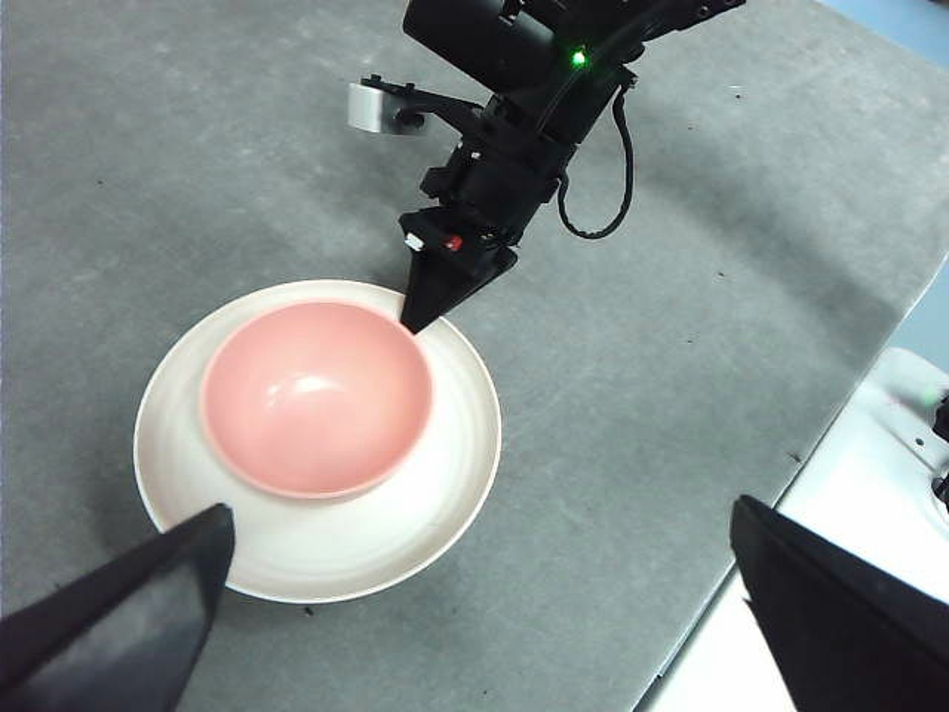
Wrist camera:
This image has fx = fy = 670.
The bowl located at <318, 389> is how far from the camera? Give it in inches. Answer: 16.4 inches
depth from camera for the white plate
Give it in inches. Answer: 14.2 inches
check: width of the bowl located at <318, 389> < 7 inches? Answer yes or no. Answer: Yes
